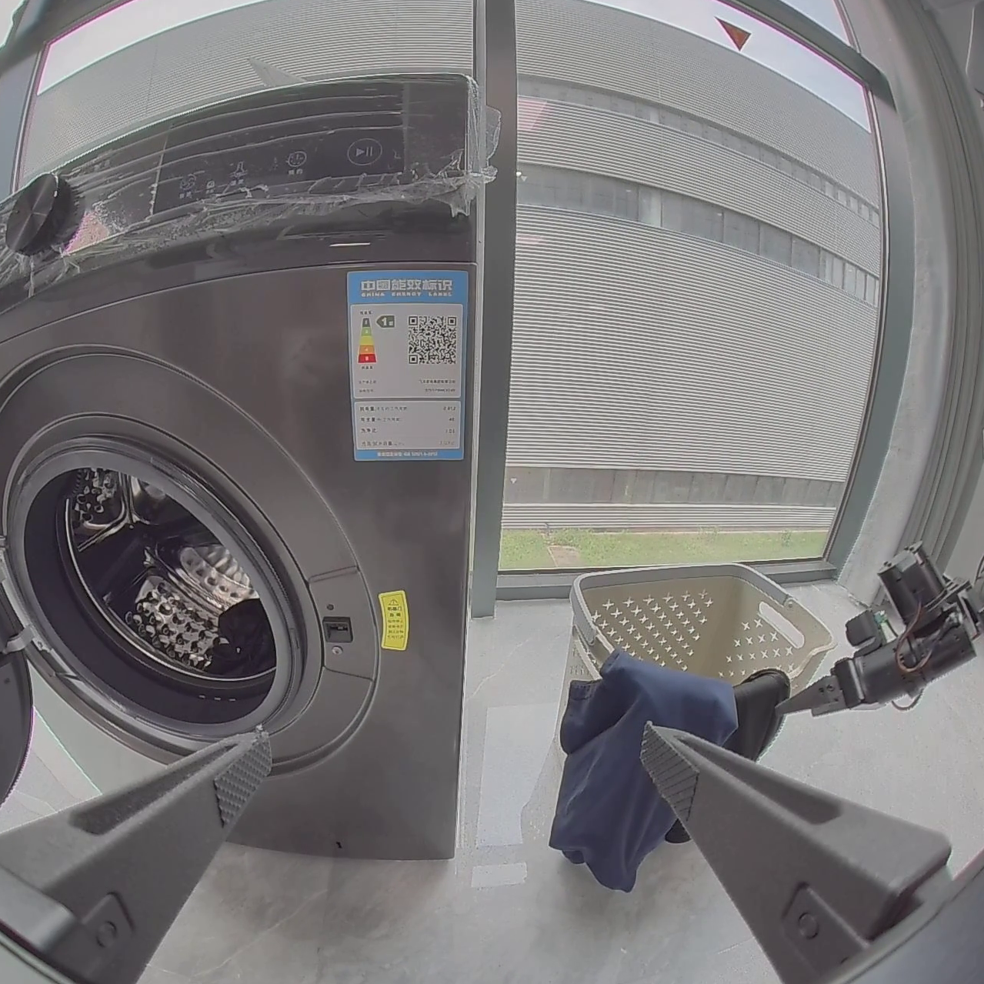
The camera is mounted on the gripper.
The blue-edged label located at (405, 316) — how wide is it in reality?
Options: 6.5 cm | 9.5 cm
6.5 cm
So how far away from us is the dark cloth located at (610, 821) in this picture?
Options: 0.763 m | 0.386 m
0.386 m
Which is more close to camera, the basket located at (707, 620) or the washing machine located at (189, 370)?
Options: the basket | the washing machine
the washing machine
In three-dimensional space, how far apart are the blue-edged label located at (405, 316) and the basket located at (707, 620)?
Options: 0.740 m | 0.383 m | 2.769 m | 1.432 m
0.740 m
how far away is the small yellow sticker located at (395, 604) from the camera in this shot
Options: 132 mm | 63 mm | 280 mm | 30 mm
280 mm
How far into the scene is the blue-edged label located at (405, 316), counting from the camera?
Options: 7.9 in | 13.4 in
7.9 in
